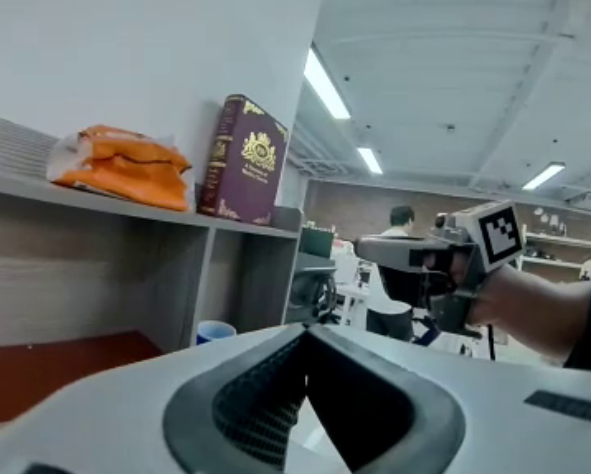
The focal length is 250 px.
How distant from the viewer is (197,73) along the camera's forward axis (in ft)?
1.211

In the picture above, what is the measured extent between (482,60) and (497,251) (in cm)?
232.5

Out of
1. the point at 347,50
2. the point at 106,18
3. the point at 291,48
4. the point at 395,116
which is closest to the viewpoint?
the point at 106,18

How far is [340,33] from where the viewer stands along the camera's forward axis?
5.327 feet

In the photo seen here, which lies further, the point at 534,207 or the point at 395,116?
the point at 534,207

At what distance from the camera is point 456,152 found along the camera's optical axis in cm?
324.3

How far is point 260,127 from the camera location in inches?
17.67

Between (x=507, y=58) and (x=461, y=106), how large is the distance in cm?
84.9

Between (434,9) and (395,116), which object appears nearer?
(434,9)

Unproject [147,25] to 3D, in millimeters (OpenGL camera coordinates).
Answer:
(-227, 309, -263)

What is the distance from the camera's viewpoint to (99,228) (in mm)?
300

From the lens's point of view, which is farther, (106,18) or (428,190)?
(428,190)

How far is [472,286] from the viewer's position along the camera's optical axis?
23.4 centimetres

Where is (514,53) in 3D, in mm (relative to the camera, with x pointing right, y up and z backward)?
(1736, 1386, -1243)

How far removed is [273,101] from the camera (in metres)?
0.575

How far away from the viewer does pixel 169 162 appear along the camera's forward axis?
28.3 cm

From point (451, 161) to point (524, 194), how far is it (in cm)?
173.6

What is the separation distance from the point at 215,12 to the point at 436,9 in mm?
1774

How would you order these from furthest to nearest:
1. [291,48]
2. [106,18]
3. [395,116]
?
[395,116] → [291,48] → [106,18]

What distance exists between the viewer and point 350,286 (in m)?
2.485

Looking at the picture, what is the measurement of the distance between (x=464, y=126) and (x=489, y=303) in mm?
3245

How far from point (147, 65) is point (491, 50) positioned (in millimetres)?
2365

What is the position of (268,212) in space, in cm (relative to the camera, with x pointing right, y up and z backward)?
(-5.7, 5.1, -51.8)
